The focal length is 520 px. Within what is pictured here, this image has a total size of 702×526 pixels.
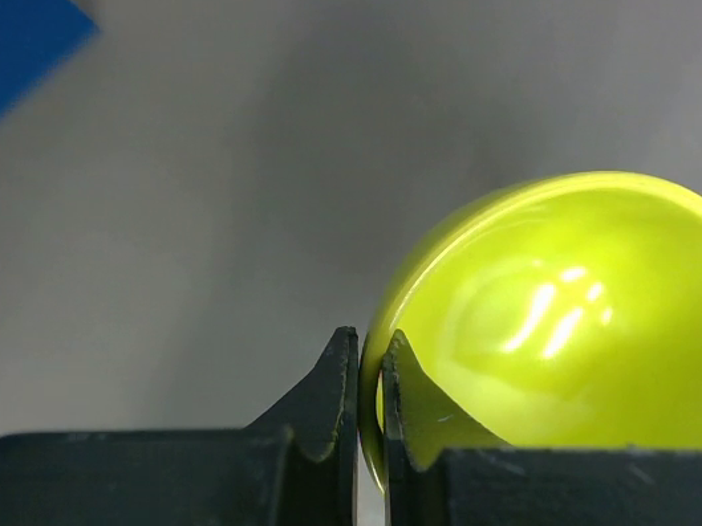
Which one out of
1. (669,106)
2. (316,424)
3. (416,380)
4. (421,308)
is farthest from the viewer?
(669,106)

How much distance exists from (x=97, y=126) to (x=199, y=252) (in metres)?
0.060

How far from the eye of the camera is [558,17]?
21.4 cm

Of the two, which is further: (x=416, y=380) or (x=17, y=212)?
(x=17, y=212)

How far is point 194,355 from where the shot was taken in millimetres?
217

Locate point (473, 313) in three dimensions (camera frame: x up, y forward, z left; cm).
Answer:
(-1.6, 16.4, -3.9)

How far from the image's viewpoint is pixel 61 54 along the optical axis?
18.9 cm

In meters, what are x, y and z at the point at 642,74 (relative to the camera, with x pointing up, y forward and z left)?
(0.082, 0.222, -0.128)

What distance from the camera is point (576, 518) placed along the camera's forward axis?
0.029 meters

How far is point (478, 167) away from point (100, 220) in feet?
0.507

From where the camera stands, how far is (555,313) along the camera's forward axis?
167mm

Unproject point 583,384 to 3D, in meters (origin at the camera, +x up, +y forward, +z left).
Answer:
(-0.040, 0.167, -0.077)

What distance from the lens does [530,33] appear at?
0.214m

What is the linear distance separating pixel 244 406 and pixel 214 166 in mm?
102

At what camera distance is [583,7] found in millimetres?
214

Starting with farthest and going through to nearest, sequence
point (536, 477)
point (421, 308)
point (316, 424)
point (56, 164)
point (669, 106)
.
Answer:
point (669, 106)
point (56, 164)
point (421, 308)
point (316, 424)
point (536, 477)

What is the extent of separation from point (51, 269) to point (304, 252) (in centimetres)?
9.9

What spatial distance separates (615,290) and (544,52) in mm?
112

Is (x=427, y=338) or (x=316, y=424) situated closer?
(x=316, y=424)

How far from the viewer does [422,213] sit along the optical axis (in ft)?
0.721

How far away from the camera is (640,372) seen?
0.523 feet

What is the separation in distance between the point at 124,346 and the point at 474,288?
0.144 m
